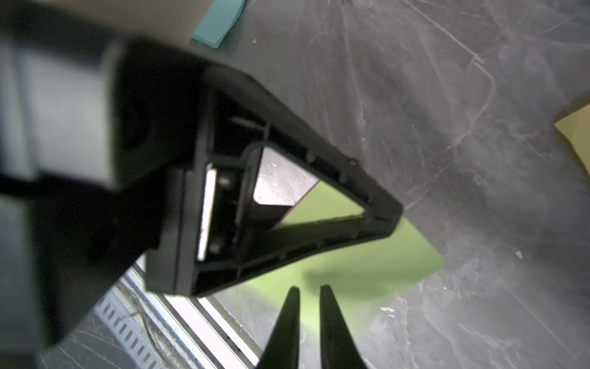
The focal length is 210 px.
- wrist-cam end effector alignment to the green page located at (x=369, y=271): right 30 mm and up 10 mm
- the green page located at (x=369, y=271) distance along gripper axis: 6 mm
